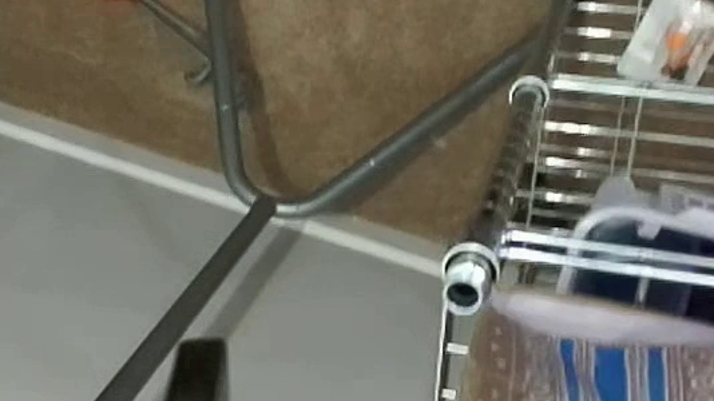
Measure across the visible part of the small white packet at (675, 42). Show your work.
True span ~ 9.2 cm
Endpoints: (638, 23), (709, 60)
Span in pixels = sqrt((709 - 638)**2 + (60 - 23)**2) = 80 px
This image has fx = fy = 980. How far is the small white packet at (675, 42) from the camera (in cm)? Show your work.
Depth = focal length * true span / span in pixels = 980 * 9.2 / 80 = 112.7 cm
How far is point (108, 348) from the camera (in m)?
1.189
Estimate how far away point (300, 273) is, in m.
1.391
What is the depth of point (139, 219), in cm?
147.3
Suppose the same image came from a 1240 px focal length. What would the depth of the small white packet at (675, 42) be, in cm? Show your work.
Depth = focal length * true span / span in pixels = 1240 * 9.2 / 80 = 142.6 cm
